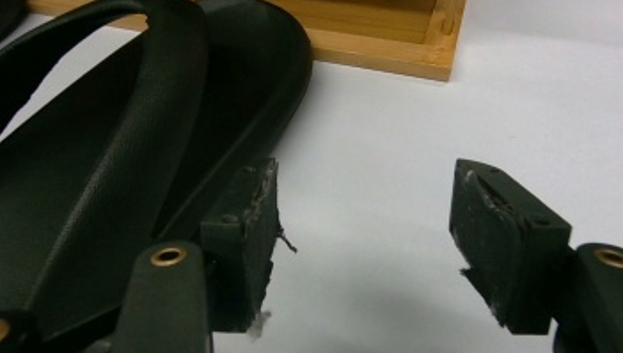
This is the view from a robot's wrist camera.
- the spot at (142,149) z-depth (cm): 13.4
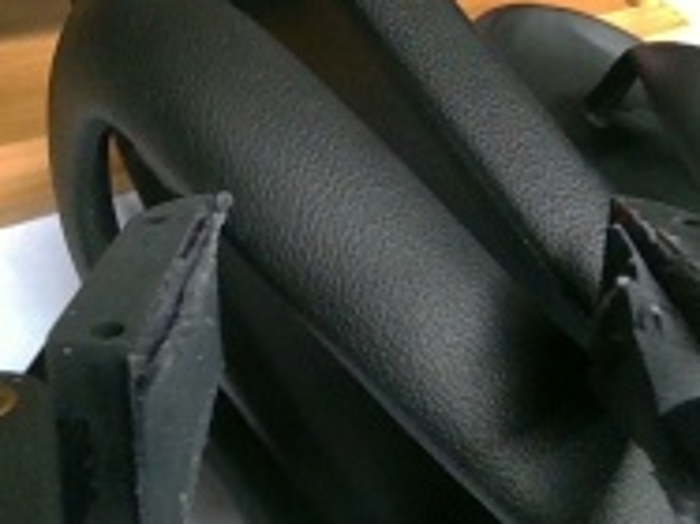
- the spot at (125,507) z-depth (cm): 7.5
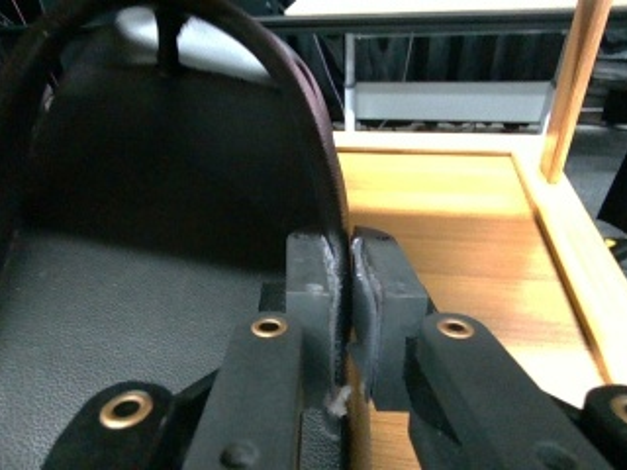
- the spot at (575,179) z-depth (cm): 174.6
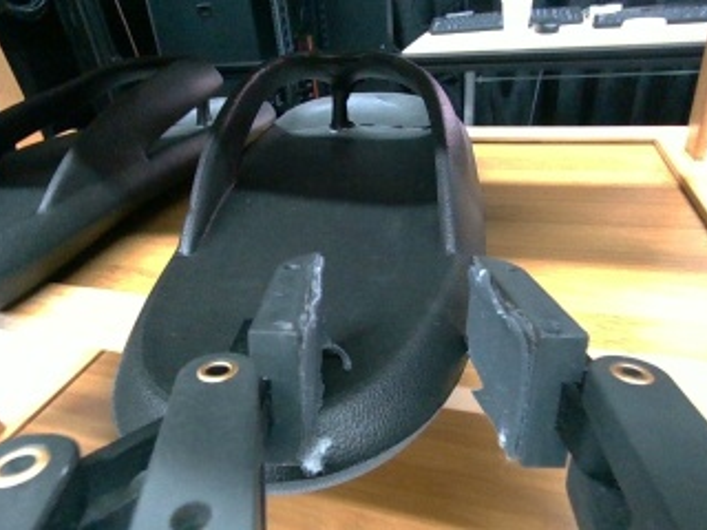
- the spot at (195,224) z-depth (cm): 17.1
